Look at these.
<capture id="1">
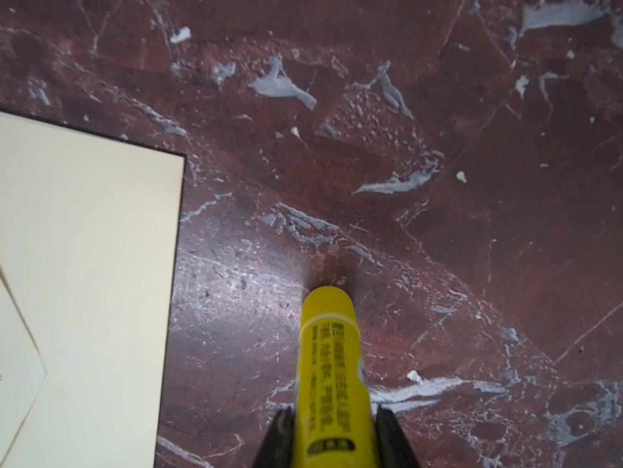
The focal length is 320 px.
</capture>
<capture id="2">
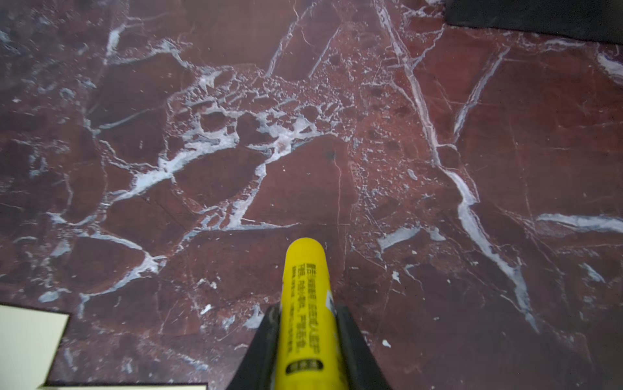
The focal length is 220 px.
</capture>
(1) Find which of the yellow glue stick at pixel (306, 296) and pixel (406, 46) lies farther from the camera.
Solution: pixel (406, 46)
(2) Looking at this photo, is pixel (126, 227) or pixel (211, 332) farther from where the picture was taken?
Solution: pixel (126, 227)
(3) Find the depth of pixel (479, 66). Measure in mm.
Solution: 209
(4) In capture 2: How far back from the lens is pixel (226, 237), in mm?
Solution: 168
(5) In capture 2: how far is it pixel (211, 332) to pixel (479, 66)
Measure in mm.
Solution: 312
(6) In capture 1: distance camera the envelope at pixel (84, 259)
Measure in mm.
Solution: 147
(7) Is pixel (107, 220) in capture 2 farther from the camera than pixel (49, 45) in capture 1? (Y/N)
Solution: Y
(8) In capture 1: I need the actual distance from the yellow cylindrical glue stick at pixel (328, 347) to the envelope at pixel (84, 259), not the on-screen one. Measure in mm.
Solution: 116
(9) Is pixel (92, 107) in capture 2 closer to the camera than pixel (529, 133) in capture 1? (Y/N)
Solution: N
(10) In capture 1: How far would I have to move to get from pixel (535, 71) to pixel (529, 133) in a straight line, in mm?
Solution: 23
